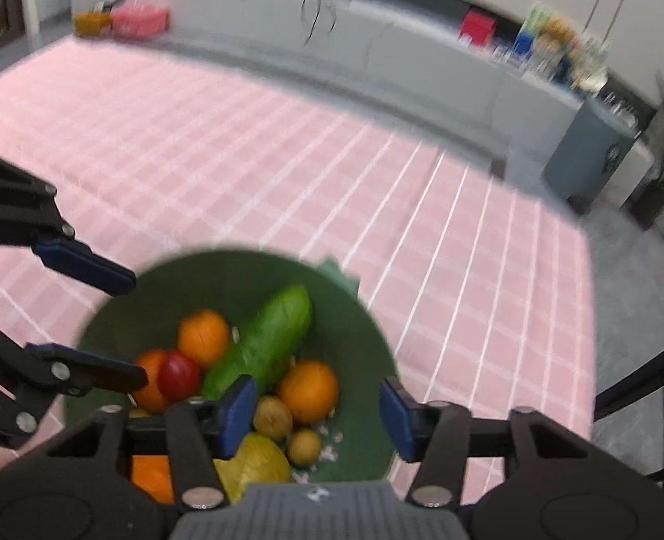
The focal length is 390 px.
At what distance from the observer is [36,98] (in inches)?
18.95

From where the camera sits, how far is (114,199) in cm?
36.6

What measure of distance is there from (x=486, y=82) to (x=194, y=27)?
145.1 centimetres

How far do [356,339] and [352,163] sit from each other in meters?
0.284

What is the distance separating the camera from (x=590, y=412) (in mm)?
313

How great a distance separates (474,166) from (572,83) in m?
0.678

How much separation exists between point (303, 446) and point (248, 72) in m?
1.588

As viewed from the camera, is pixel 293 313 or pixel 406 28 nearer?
pixel 293 313

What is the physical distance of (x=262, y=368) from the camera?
235mm

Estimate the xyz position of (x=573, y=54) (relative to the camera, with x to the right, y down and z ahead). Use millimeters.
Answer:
(1025, -932, 1235)

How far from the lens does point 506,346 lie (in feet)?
1.126

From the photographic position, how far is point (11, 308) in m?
0.266

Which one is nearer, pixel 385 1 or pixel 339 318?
pixel 339 318

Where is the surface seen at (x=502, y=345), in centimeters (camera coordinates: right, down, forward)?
(16.3, 7.0, 34.2)

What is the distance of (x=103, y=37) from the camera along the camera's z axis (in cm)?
161.8

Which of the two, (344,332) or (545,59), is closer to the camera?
(344,332)

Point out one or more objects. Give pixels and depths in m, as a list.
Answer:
- cloth (220,150): 0.443 m
- cucumber (267,345): 0.239 m
- lemon (257,465): 0.189 m
- bowl (366,348): 0.240 m

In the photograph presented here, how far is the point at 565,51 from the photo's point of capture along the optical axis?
4.082 ft
